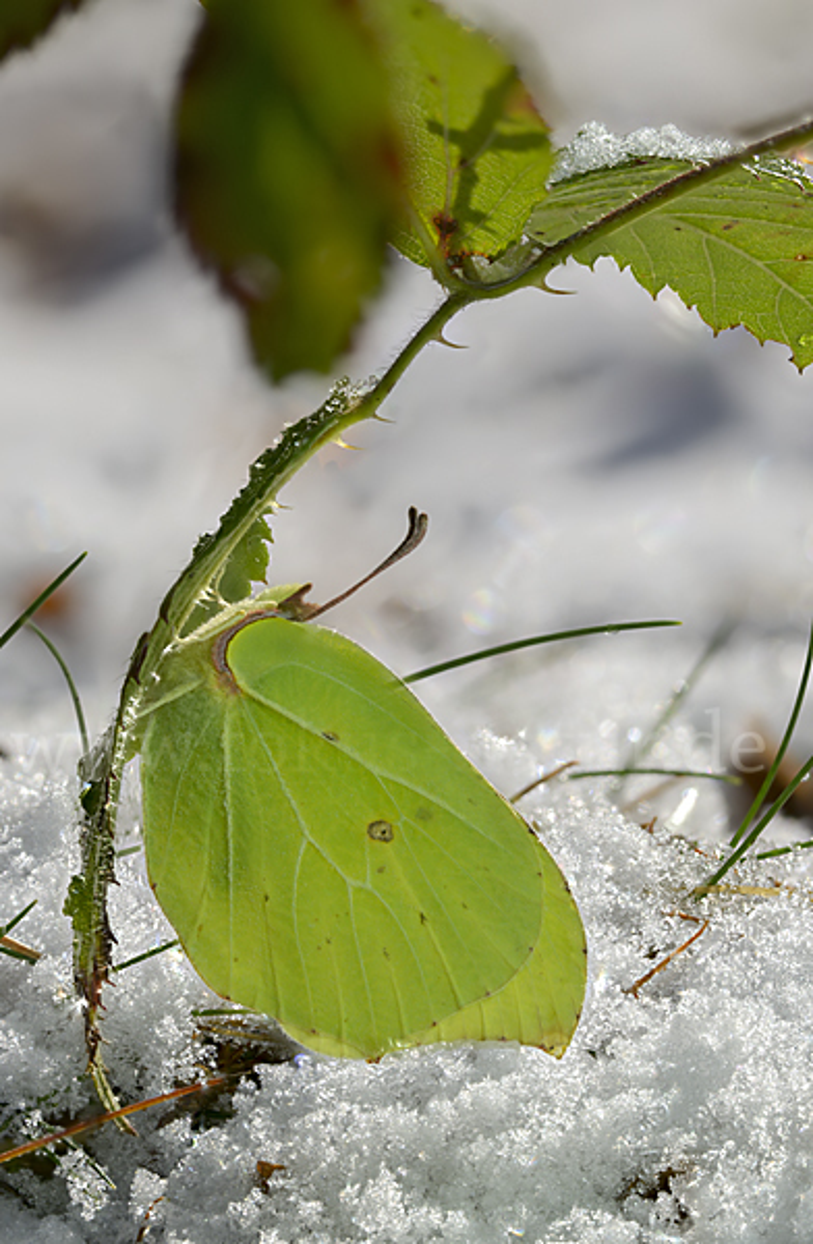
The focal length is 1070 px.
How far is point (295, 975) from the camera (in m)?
0.069
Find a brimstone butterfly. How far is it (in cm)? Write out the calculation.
Pixel: (345, 846)
Edges: (166, 656), (556, 1054)
Span in pixels = √((556 − 166)² + (1054 − 656)²) = 557 px
Real span ≈ 3.7 cm
Distance = focal length × real span ÷ span in pixels = 1070 × 3.7 ÷ 557 = 7.1 cm
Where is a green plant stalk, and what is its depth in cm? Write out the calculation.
Pixel: (164, 635)
Edges: (90, 1070), (457, 293)
Span in pixels = √((457 − 90)² + (1070 − 293)²) = 859 px
Real span ≈ 4.9 cm
Distance = focal length × real span ÷ span in pixels = 1070 × 4.9 ÷ 859 = 6.1 cm
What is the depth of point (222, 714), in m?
0.070
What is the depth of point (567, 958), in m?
0.074
